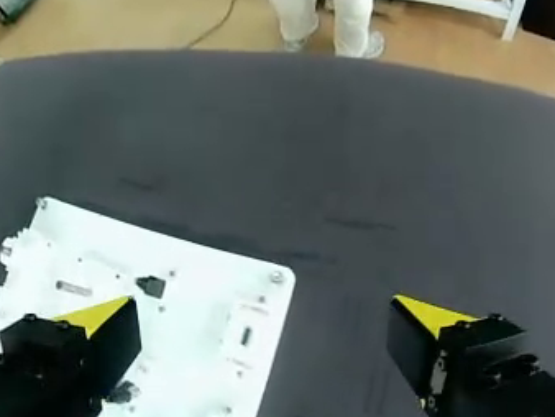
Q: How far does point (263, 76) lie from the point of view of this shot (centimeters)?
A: 35.0
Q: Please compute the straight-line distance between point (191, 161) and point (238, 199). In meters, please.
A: 0.065
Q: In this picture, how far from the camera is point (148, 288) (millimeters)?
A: 277
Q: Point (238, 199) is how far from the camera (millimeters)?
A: 303
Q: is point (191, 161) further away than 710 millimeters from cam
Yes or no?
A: no
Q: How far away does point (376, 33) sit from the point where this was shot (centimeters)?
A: 117.4
